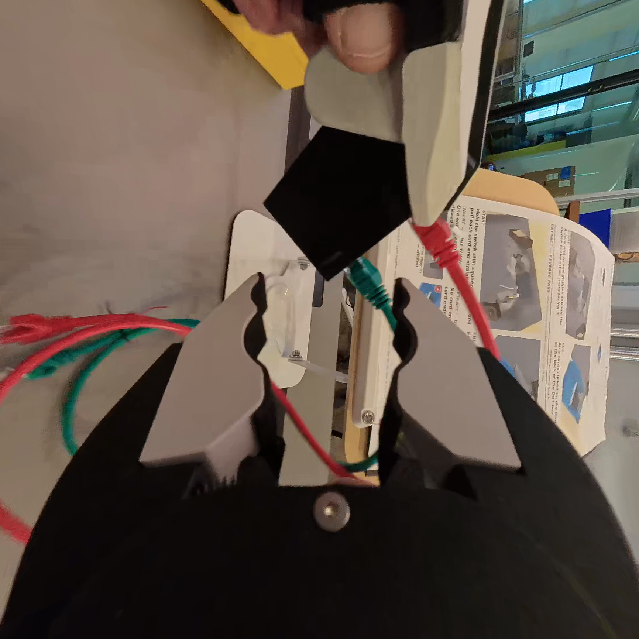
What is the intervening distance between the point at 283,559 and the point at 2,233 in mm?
271

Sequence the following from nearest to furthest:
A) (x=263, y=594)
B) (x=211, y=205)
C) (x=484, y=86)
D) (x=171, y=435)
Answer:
(x=263, y=594)
(x=171, y=435)
(x=484, y=86)
(x=211, y=205)

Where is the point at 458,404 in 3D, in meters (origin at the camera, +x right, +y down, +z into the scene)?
(0.034, 0.020, 0.073)

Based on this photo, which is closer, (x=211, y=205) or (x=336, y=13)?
(x=336, y=13)

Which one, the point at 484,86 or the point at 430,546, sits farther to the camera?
the point at 484,86

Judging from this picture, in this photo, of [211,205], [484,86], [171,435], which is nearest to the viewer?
[171,435]

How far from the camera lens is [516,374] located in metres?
0.316

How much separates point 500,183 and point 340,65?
300mm

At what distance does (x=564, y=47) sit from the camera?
436.4cm

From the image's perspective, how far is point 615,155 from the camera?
410.4 centimetres

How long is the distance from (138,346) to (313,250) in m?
0.216

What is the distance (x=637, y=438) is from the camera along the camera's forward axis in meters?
3.144

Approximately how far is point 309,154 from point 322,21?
4.5 centimetres

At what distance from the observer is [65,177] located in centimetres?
22.3

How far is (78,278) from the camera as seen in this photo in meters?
0.235

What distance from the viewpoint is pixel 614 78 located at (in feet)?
3.587

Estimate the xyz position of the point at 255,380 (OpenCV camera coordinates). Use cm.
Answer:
(-1.7, 1.6, 8.0)

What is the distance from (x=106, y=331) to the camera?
23.7cm

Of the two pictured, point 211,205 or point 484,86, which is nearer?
point 484,86

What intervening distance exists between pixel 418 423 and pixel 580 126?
6.859 m

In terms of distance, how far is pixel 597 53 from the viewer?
13.996 feet

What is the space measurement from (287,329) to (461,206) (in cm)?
26.6

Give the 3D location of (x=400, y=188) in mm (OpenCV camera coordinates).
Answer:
(33, -53, 115)
